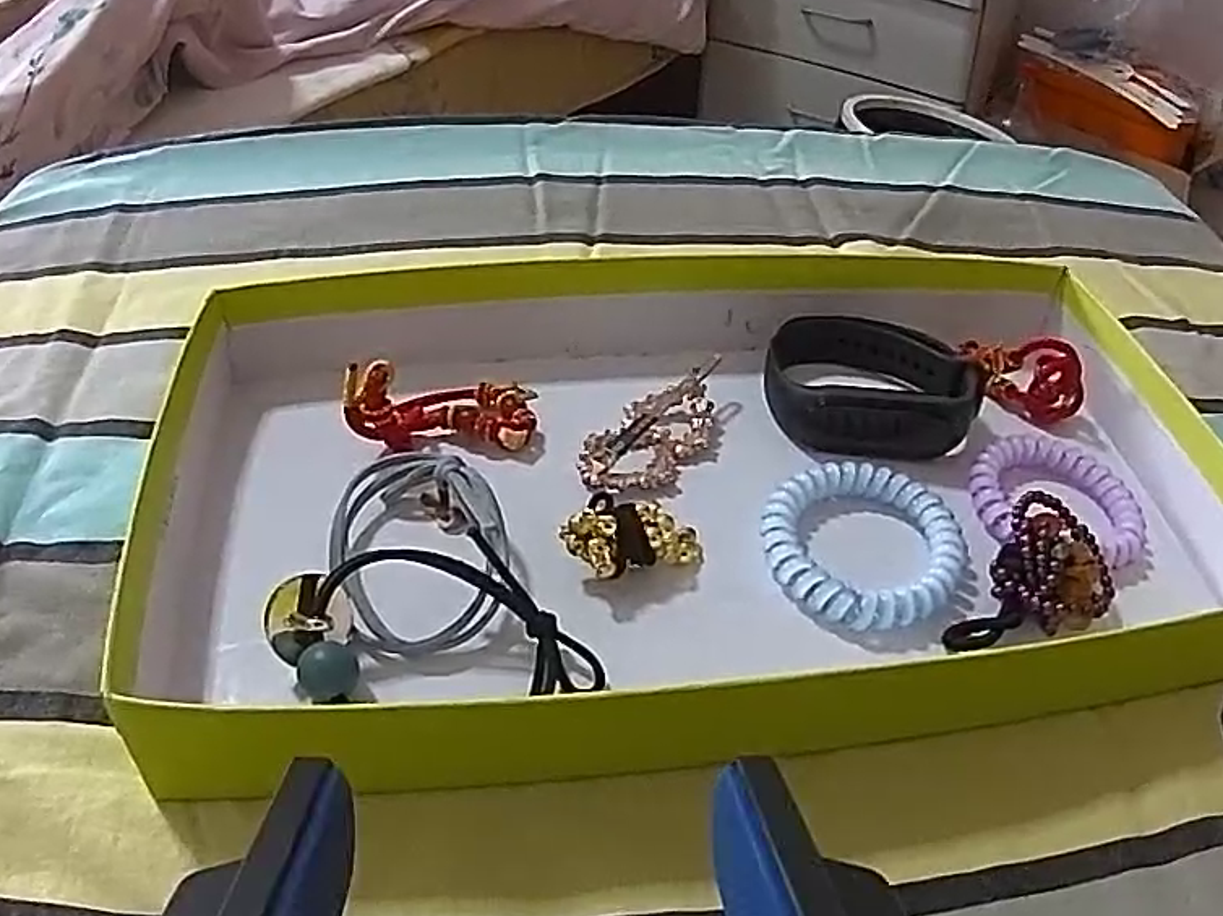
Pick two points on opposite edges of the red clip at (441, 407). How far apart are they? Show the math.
Actual size ≈ 5.2 cm
Opposite edges: (342, 404), (533, 410)
Apparent size = √((533 − 342)² + (410 − 404)²) = 191 px
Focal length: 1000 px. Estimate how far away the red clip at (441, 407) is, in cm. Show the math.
Depth = focal length × actual size ÷ apparent size = 1000 × 5.2 ÷ 191 = 27.2 cm
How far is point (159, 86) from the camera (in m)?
0.739
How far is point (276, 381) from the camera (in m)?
0.293
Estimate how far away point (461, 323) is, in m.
0.292
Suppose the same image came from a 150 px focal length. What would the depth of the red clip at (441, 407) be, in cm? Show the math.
Depth = focal length × actual size ÷ apparent size = 150 × 5.2 ÷ 191 = 4.1 cm
